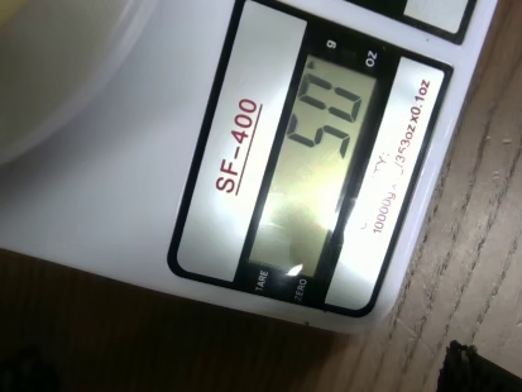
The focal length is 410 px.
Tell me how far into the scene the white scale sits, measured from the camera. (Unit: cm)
about 9.9 centimeters
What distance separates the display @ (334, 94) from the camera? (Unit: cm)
about 10.0 centimeters
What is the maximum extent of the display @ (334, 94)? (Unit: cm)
about 5.2 centimeters
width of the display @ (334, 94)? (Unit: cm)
about 1.8 centimeters
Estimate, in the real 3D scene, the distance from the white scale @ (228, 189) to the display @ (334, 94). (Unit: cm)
about 3.5 centimeters
